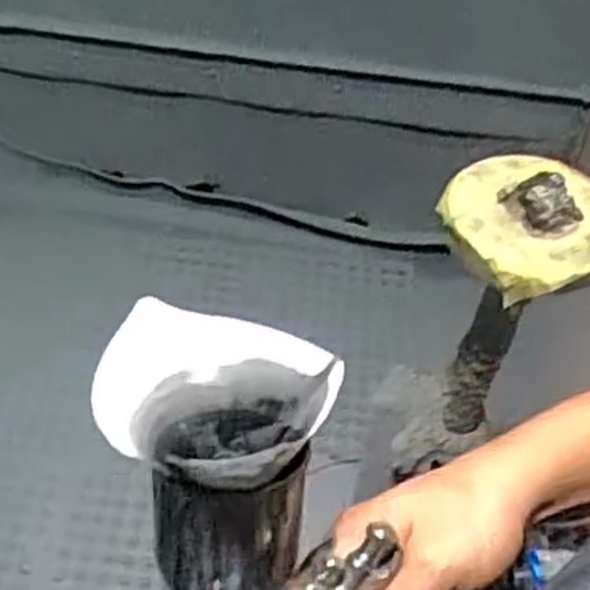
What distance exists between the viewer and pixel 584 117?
1829 millimetres

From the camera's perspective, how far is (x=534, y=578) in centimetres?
49.3

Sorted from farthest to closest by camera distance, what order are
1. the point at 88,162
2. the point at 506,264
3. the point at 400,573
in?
the point at 88,162 → the point at 506,264 → the point at 400,573

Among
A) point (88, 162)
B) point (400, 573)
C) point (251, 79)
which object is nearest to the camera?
point (400, 573)

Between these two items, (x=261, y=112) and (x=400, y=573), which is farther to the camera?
(x=261, y=112)

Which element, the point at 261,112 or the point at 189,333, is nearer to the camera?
the point at 189,333

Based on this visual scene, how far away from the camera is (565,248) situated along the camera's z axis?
73.2cm

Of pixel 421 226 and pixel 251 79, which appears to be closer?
pixel 251 79

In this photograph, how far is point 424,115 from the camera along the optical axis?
190.2cm

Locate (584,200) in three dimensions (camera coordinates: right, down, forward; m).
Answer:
(0.243, -0.079, 0.770)

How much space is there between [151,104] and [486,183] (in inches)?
48.02

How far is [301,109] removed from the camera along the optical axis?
6.112 ft

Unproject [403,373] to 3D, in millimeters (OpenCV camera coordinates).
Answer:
(124, 90, 1034)

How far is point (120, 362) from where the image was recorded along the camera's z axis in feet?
1.477

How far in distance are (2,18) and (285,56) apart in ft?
1.818

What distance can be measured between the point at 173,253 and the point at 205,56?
1.603 ft

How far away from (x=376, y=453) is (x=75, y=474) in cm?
76.1

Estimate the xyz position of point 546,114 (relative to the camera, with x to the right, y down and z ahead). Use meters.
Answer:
(0.549, -0.395, 2.009)

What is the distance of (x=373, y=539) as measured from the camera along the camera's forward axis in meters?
0.431

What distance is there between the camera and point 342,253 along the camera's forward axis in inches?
84.03

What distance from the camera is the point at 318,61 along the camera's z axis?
1822mm

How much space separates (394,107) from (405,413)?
0.991 m

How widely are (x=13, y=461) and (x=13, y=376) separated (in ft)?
0.925
